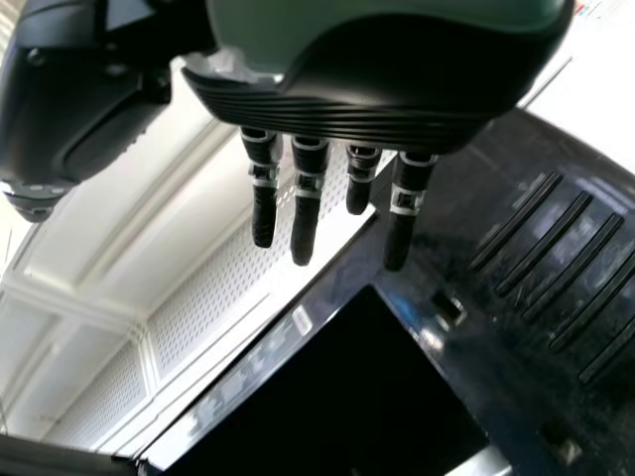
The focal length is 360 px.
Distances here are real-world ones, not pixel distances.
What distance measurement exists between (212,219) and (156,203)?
153mm

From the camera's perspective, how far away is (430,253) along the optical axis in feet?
0.586

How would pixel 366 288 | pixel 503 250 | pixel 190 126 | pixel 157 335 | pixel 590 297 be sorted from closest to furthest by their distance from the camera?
pixel 590 297
pixel 503 250
pixel 366 288
pixel 190 126
pixel 157 335

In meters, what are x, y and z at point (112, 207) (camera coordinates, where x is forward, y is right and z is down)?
(0.720, -0.488, -0.014)

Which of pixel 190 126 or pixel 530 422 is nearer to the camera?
pixel 530 422

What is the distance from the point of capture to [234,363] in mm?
265

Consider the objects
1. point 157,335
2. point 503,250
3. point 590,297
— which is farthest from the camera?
point 157,335

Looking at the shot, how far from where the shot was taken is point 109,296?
827 mm

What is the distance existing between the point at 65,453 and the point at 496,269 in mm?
377

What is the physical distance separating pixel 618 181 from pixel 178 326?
3.102ft

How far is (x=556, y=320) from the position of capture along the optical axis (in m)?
0.128

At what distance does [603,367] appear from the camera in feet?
0.356

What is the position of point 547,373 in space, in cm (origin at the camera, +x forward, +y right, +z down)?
(12.4, 8.9, 6.6)

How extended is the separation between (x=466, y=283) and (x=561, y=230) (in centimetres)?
5.0

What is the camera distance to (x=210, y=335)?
2.593 ft

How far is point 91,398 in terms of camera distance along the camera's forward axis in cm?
90.4

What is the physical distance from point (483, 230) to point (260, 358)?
18.2 cm

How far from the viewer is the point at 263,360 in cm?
25.0

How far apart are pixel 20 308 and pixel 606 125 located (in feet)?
4.403

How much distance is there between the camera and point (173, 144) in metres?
0.720

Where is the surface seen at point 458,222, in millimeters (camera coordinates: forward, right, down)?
(173, 63, 4)

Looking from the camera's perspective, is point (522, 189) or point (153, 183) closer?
point (522, 189)

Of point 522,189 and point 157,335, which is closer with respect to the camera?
point 522,189
